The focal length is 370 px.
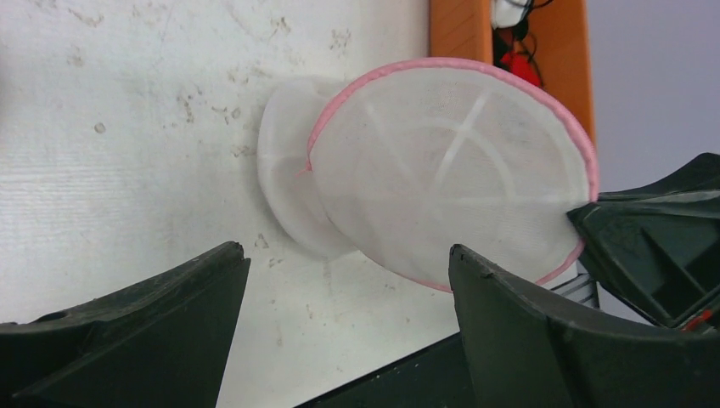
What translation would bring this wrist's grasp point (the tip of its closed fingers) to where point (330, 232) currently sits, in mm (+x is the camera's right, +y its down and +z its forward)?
(-21, 6, 201)

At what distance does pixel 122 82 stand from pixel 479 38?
0.327 metres

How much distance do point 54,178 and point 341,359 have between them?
27.3 cm

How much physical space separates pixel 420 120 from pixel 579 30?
534mm

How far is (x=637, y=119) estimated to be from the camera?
65.7cm

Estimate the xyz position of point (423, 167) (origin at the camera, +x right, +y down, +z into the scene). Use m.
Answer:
(0.035, -0.022, 0.195)

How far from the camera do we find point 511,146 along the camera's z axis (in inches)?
6.88

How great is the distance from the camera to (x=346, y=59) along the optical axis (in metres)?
0.395

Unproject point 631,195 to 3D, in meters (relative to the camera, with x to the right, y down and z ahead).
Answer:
(0.146, -0.007, 0.194)

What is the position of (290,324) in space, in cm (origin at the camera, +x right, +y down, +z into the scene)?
(-6.0, 10.3, 32.6)

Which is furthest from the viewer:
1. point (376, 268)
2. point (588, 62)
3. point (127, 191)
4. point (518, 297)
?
point (588, 62)

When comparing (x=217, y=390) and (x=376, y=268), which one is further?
(x=376, y=268)

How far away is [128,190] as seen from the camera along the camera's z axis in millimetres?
258

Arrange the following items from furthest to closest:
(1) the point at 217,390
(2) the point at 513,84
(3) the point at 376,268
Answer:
(3) the point at 376,268
(2) the point at 513,84
(1) the point at 217,390

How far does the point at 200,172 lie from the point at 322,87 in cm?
15.0

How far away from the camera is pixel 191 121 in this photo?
289 mm

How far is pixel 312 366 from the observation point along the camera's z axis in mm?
335

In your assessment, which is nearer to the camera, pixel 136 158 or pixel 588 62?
pixel 136 158

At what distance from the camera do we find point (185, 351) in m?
0.098

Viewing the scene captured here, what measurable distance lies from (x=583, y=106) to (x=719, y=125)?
0.240 m

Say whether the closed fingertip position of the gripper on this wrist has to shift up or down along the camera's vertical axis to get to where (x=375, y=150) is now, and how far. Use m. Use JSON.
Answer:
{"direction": "up", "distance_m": 0.049}

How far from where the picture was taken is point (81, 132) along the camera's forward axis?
0.244 meters

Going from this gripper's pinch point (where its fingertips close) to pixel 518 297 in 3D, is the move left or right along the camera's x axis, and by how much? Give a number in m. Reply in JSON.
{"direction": "right", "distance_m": 0.044}

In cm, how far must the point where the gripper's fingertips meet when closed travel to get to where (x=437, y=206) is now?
7.3

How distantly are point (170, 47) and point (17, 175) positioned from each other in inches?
5.41

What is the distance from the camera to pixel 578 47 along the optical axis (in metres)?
0.557

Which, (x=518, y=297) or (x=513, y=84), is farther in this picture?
(x=513, y=84)
